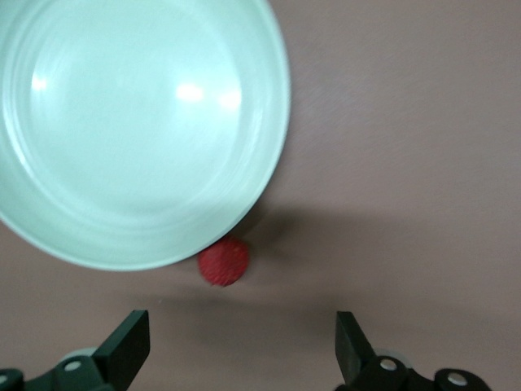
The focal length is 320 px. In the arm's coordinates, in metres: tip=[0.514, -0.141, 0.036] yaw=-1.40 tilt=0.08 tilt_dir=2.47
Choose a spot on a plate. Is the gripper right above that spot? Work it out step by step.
Plate: at (129, 129)
Where the gripper would land: (251, 284)
Offset right in the picture ≈ -0.072 m
Offset up in the picture ≈ 0.101 m
Picture right, in the arm's axes = (cos(yaw), sin(yaw)) = (cos(-1.40), sin(-1.40)) = (0.170, -0.985)
Picture up, in the arm's axes = (-sin(yaw), cos(yaw)) = (0.985, 0.170)
Move = offset right × picture right + offset up × picture up = -0.072 × (0.170, -0.985) + 0.101 × (0.985, 0.170) = (0.087, 0.088) m
Target = tip + move = (0.514, -0.141) + (0.087, 0.088) = (0.601, -0.053) m
Distance to move = √(0.087² + 0.088²) = 0.124 m
Lined up (within 0.02 m)? 0.124 ≥ 0.02, so no
